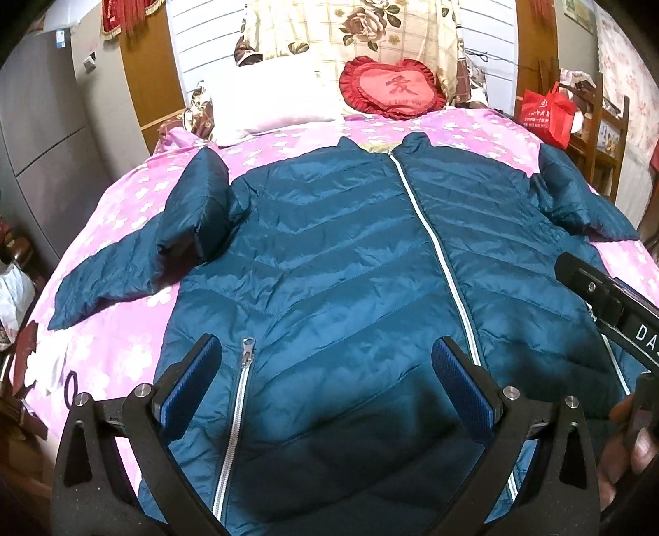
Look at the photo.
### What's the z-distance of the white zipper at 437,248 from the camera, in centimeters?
That's 24.7cm.

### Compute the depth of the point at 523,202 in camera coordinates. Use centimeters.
Depth: 30.8cm.

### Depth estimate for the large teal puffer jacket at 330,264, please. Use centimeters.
It's roughly 23.2cm from the lens.

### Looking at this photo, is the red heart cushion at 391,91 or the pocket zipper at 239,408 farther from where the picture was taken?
the red heart cushion

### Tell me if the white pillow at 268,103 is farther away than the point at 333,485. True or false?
True

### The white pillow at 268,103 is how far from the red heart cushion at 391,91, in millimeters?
They're about 506mm apart.

